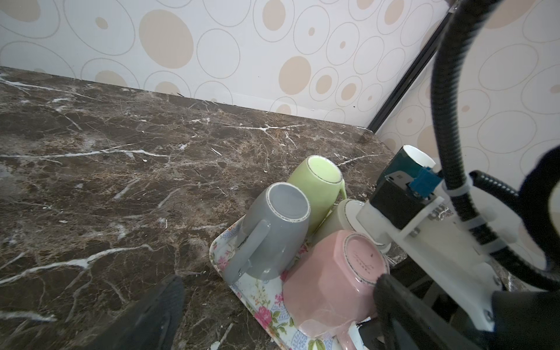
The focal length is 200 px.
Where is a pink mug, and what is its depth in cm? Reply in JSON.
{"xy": [333, 273], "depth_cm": 17.6}
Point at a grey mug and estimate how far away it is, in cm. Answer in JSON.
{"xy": [273, 234], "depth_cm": 19.9}
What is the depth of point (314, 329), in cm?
20.5
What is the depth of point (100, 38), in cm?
39.2
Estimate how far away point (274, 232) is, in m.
0.198
